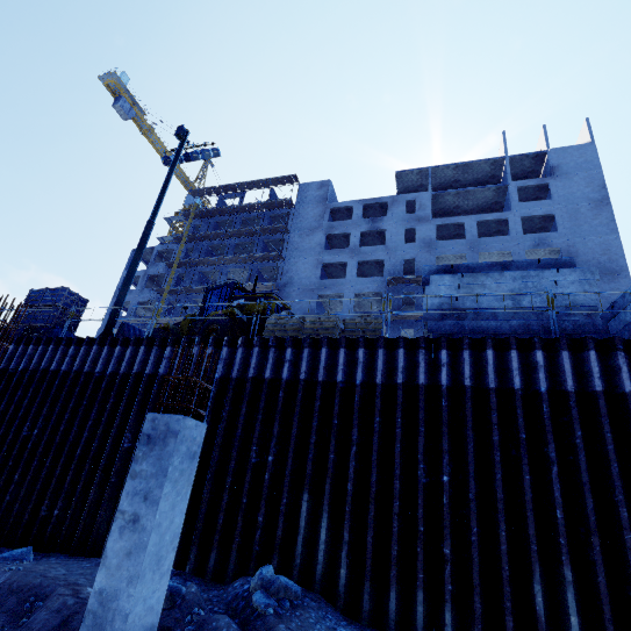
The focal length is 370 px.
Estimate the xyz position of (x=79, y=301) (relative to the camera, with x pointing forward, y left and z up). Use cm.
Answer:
(1623, 1037, 60)

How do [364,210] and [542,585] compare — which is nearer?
[542,585]

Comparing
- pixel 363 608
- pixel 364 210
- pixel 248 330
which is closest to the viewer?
pixel 363 608

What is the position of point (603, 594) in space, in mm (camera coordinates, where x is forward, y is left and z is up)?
(6232, -4891, -4741)

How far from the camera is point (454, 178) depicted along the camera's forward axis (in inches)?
1759

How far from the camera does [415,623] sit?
6742mm

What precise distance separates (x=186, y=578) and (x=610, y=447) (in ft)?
29.8

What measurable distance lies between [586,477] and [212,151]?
1908cm

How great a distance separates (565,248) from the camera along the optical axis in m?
34.5

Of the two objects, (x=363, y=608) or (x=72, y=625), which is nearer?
(x=72, y=625)

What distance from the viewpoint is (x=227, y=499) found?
8.75 meters

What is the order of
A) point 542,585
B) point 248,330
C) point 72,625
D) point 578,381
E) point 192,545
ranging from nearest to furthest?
1. point 72,625
2. point 542,585
3. point 578,381
4. point 192,545
5. point 248,330

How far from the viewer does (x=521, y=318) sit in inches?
374

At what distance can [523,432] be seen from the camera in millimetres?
7683

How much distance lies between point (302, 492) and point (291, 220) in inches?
1614

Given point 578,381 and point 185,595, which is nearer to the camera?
point 185,595

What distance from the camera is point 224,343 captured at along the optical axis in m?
10.9

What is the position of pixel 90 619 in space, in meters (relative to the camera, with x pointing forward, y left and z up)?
(4.14, 2.59, -3.50)

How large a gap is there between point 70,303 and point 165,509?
14398mm

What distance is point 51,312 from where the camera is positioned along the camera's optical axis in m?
15.2

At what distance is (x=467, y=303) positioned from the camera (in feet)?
33.1

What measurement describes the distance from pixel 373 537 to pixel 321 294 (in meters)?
33.1

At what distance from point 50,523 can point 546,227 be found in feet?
147
